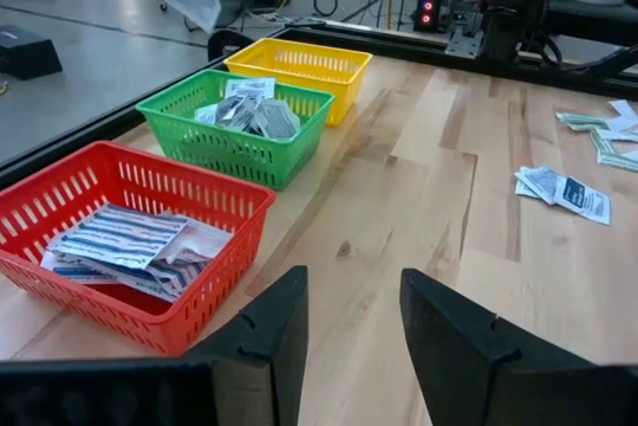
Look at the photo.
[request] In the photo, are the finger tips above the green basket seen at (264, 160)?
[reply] Nope.
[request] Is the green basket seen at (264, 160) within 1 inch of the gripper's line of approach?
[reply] Nope.
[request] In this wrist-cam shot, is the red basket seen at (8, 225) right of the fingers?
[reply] Nope.
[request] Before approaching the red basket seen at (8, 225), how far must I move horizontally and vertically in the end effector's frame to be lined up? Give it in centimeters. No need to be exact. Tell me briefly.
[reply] Go 21 centimeters to the left and 3 centimeters down.
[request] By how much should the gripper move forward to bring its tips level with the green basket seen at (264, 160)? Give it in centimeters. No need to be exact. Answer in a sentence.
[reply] Depth-wise, along the approach, the green basket seen at (264, 160) lies in front of the fingers by 22 centimeters.
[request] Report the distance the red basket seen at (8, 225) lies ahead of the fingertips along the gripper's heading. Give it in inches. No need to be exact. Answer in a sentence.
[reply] Moving straight along its axis, the tool tip reaches the level of the red basket seen at (8, 225) after 5 inches.
